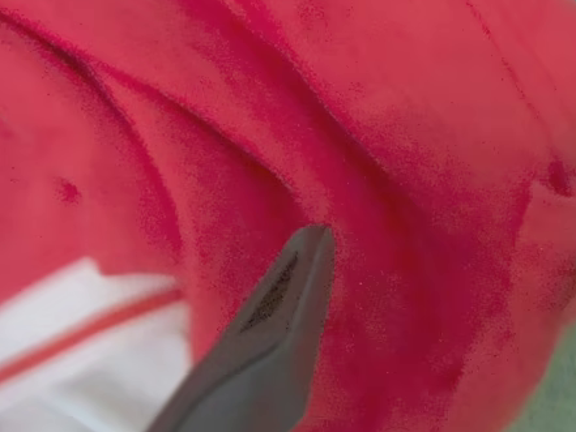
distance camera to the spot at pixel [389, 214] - 11 cm.
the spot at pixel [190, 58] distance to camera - 12 cm.
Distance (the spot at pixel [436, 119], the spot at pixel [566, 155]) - 2 cm.
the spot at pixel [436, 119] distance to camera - 11 cm.
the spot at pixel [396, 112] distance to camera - 11 cm.
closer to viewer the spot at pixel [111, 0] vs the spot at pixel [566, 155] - The spot at pixel [566, 155].
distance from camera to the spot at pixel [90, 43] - 13 cm.
